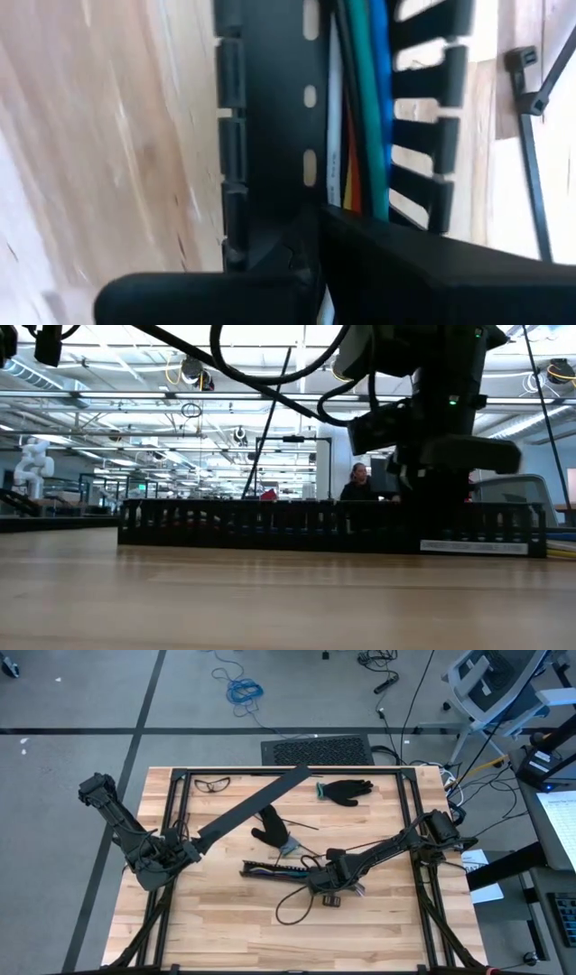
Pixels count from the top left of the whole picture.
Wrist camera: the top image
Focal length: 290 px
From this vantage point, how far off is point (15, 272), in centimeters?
Approximately 9.8 cm.
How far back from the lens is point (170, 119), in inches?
Approximately 3.6 in.
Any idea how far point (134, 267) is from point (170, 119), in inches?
Straight line: 2.1 in.
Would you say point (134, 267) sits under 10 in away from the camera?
Yes.
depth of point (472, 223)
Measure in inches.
Maybe 4.6 in.
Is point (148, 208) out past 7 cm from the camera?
Yes.
